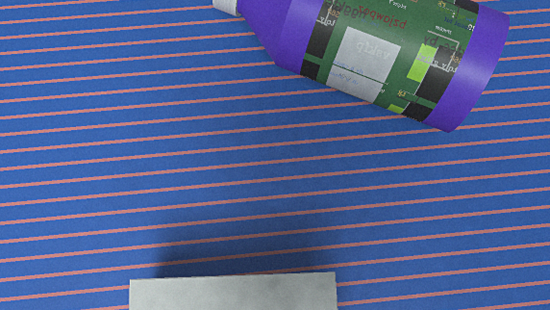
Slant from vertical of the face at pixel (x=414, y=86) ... 30°
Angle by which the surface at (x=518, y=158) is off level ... 0°
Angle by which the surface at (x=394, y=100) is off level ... 85°
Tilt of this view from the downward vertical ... 18°
